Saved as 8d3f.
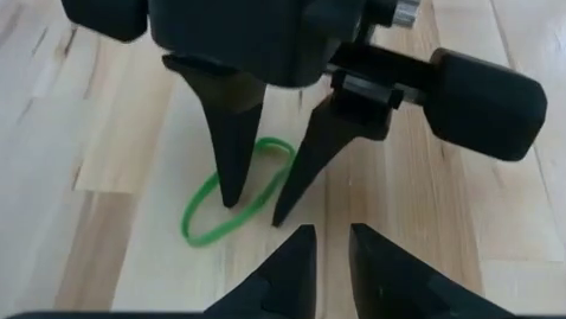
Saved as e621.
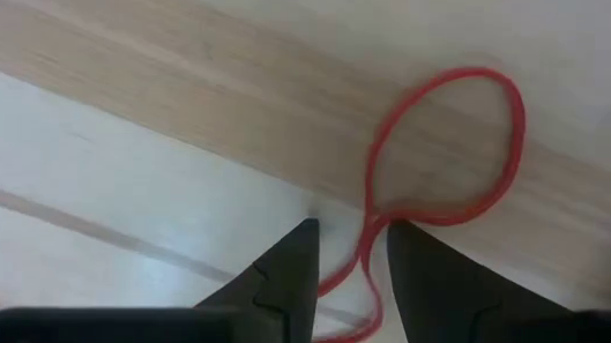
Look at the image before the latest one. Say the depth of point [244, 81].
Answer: About 6.7 in.
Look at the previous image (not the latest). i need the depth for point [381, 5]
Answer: About 4.7 in.
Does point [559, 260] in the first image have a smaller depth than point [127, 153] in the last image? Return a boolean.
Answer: False
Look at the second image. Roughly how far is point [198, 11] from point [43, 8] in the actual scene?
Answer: About 1.5 in.
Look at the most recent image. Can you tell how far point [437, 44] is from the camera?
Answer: About 3.5 in.
